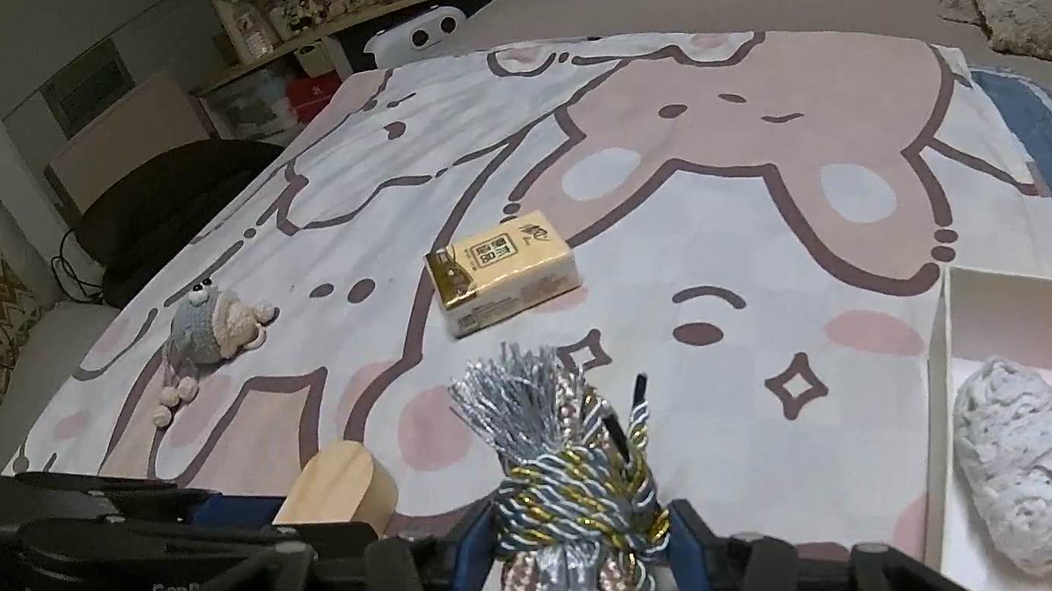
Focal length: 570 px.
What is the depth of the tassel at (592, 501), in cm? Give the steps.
Actual size ≈ 3.8 cm
Endpoints: (495, 515), (657, 492)
Size in the image = √((657 − 495)² + (515 − 492)²) = 164 px
Depth = focal length × actual size ÷ size in the image = 570 × 3.8 ÷ 164 = 13.2 cm
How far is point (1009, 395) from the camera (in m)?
0.157
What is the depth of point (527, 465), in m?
0.134
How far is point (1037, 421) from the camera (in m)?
0.147
